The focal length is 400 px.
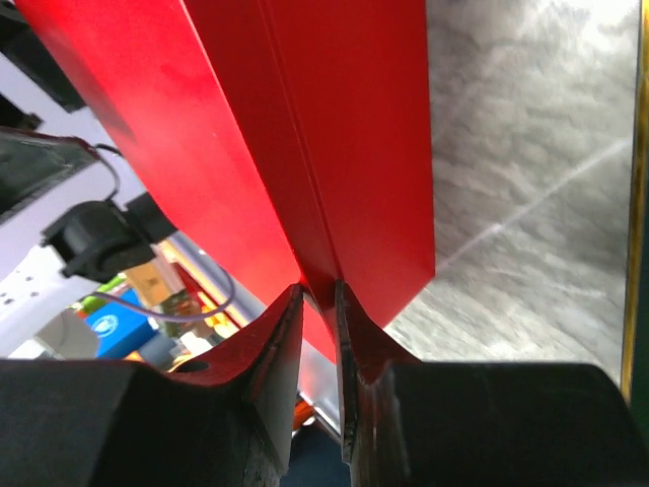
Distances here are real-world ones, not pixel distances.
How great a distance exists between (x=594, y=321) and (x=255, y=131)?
0.136 metres

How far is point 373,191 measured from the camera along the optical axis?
13.6 cm

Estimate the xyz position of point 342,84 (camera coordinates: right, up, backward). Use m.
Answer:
(0.003, 0.042, -0.108)

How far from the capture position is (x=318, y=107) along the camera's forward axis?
0.345 feet

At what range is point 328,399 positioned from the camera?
640 millimetres

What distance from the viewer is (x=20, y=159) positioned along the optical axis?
19.0 centimetres

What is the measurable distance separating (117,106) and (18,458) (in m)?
0.189

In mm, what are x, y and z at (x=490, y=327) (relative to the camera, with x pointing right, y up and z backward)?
(77, -42, -194)

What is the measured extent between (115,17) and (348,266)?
105mm

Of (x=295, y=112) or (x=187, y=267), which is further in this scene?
(x=187, y=267)

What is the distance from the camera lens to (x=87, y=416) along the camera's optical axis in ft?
0.103

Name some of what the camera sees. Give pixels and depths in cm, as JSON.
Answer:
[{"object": "red box", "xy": [345, 122], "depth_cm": 11.4}]

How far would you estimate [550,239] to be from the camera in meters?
0.137

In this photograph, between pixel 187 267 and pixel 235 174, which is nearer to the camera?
pixel 235 174

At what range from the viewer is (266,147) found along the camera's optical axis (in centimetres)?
10.0

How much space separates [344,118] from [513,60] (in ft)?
0.163

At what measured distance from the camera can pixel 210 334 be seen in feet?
3.778

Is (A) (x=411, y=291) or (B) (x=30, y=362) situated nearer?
(B) (x=30, y=362)
